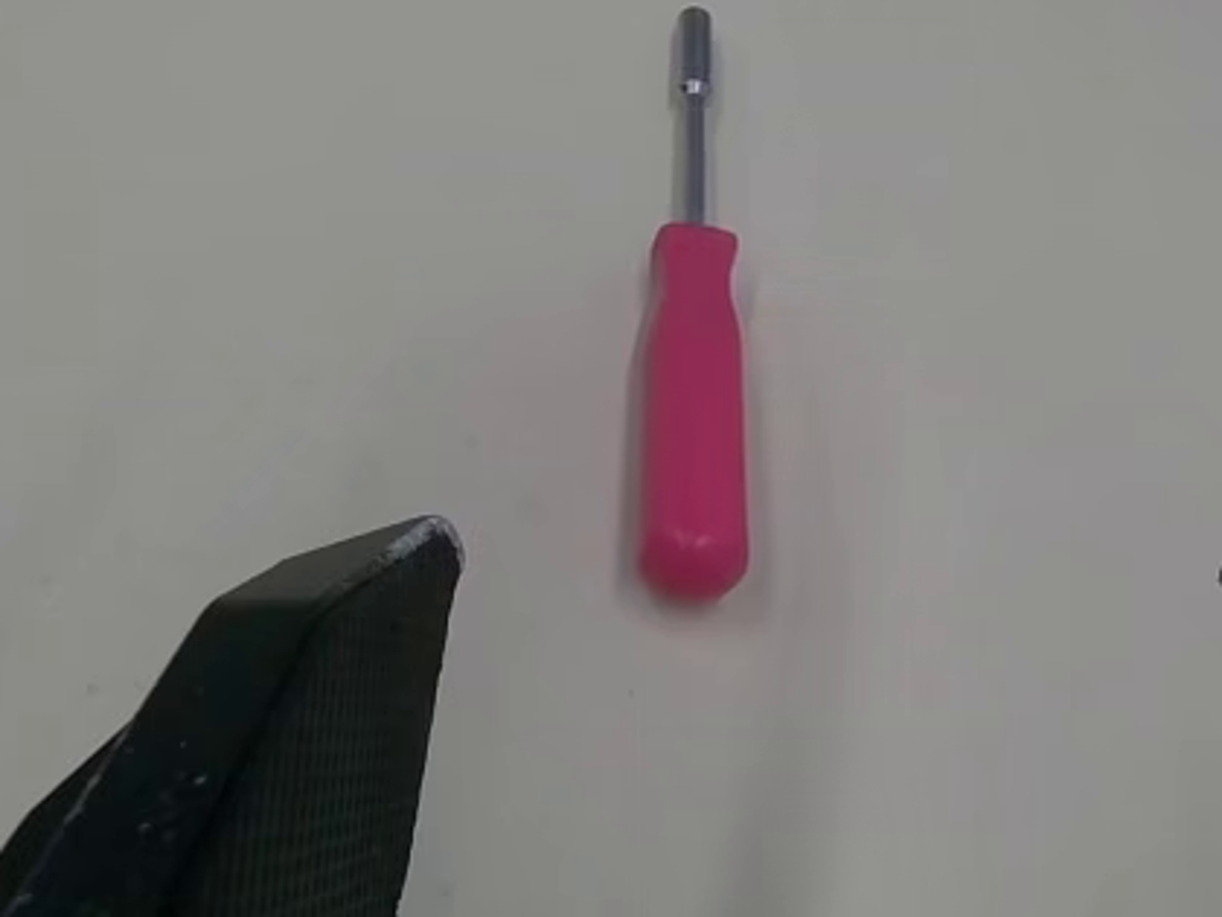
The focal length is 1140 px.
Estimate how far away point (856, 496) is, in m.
0.233
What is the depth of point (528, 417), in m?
0.225
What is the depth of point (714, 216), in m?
0.265
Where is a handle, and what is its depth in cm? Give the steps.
Location: (693, 542)
Edge pixels: (644, 411), (743, 411)
Span in the image = 743 - 644 = 99 px
Actual span ~ 1.9 cm
Distance = focal length * actual span / span in the image = 1140 * 1.9 / 99 = 21.9 cm
